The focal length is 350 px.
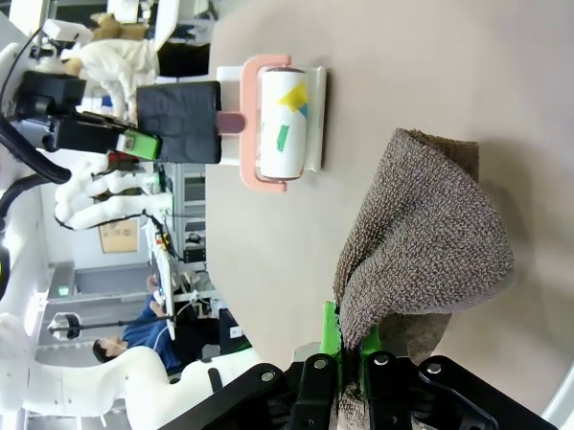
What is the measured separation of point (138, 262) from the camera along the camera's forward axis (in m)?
5.220

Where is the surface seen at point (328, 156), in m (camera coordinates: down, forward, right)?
(-0.058, 0.345, 0.041)

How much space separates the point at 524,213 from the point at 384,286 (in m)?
0.118

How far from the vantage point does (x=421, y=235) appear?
11.8cm

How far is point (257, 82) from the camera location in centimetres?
30.0

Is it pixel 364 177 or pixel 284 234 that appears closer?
pixel 364 177

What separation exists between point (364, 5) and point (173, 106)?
19.9 cm

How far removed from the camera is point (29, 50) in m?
0.253

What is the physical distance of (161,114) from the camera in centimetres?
31.0

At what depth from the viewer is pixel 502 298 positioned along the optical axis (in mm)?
184

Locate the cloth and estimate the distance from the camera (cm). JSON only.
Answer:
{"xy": [420, 242], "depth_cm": 11.7}

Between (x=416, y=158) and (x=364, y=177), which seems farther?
(x=364, y=177)

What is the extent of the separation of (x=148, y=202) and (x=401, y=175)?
207.1 centimetres

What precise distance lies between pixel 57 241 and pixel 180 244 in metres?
4.122

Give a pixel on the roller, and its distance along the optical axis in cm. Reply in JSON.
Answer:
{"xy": [284, 126], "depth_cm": 30.0}

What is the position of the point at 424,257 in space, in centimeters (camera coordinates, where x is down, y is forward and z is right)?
(1.4, 11.4, 4.8)

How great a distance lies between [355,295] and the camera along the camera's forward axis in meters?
0.122

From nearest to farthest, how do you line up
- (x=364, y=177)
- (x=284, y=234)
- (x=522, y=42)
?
(x=522, y=42), (x=364, y=177), (x=284, y=234)

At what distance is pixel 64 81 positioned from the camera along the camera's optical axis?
28.1 cm
